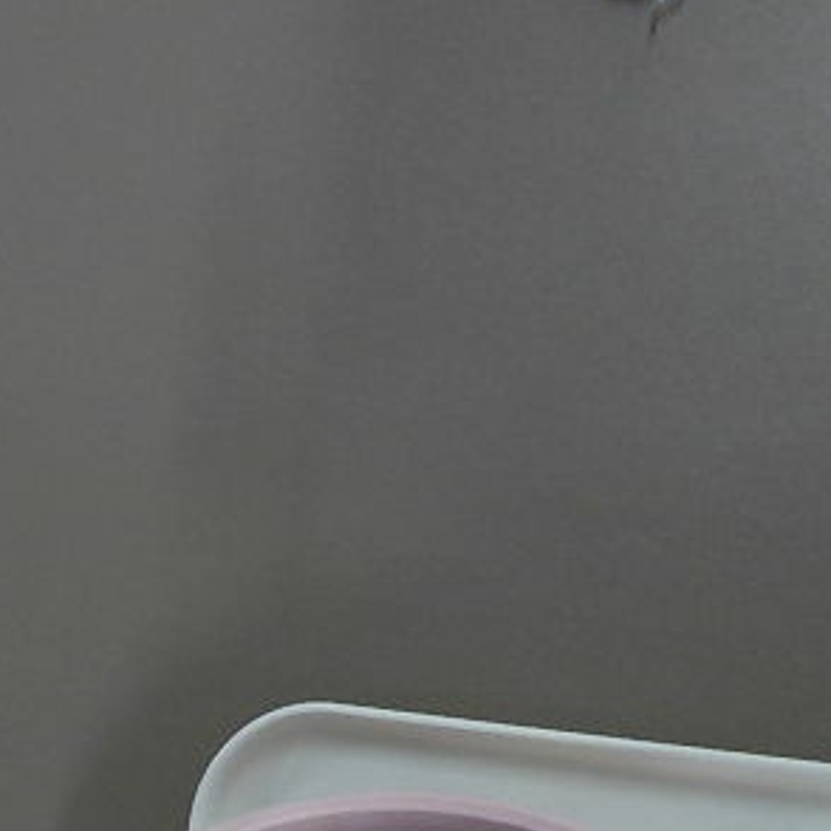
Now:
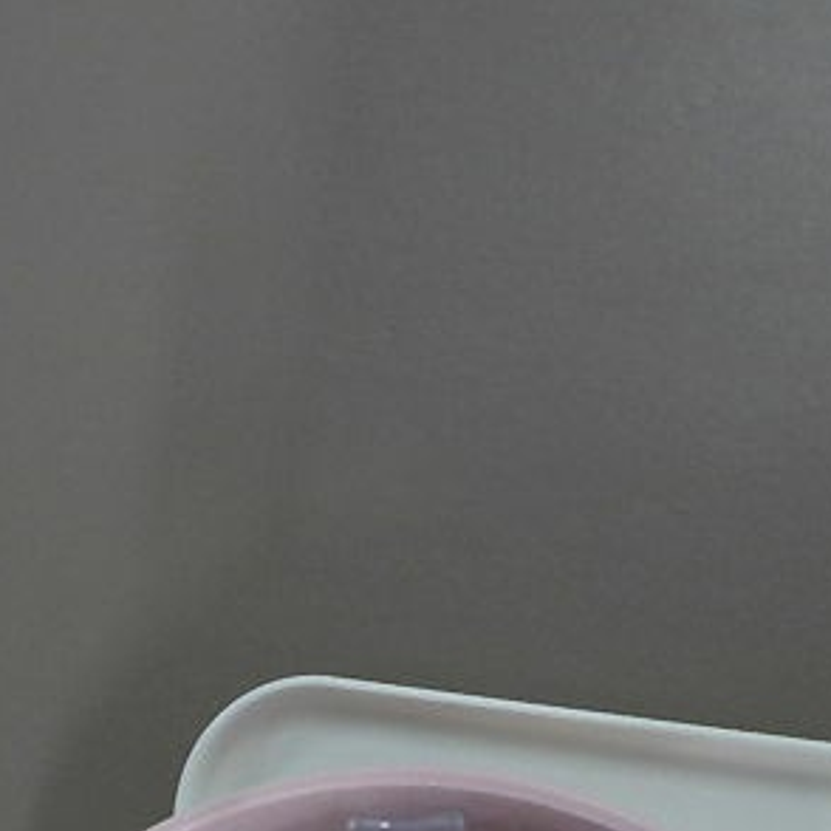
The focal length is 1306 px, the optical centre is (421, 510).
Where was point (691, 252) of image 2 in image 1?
[671, 293]
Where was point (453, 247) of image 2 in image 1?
[446, 291]
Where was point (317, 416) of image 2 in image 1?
[319, 454]
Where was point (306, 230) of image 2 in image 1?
[306, 277]
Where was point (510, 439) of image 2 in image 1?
[502, 473]
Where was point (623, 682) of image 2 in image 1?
[612, 704]
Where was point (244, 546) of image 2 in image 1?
[251, 579]
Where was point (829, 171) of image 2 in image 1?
[803, 212]
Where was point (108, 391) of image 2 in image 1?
[122, 433]
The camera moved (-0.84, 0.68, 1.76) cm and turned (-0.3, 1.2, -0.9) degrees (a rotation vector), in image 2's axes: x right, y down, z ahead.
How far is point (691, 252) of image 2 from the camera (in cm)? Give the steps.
Match in image 1: (671, 293)
Lens distortion: small
With the camera's turn undone = (671, 293) rotated by (0.3, -1.2, 0.9) degrees = (646, 291)
Disparity in x = 646 - 691 = -45 px
Pixels from centre = 646 - 421 = 225 px
Depth = (focal length * move right - pixels from centre * move ahead) / disparity = (1306 * (-0.84) - 225 * 1.76) / (-45) = (-1097.04 - 396) / (-45) = -1493.04 / (-45) = 33.2 cm
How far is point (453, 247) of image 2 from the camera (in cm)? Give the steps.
Match in image 1: (446, 291)
Lens distortion: small
With the camera's turn undone = (446, 291) rotated by (0.3, -1.2, 0.9) degrees = (422, 284)
Disparity in y = 284 - 247 = 37 px
Pixels from centre = 284 - 510 = -226 px
Depth = (focal length * move down - pixels from centre * move ahead) / disparity = (1306 * 0.68 - (-226) * 1.76) / 37 = (888.08 - (-397.76)) / 37 = 1285.84 / 37 = 34.8 cm
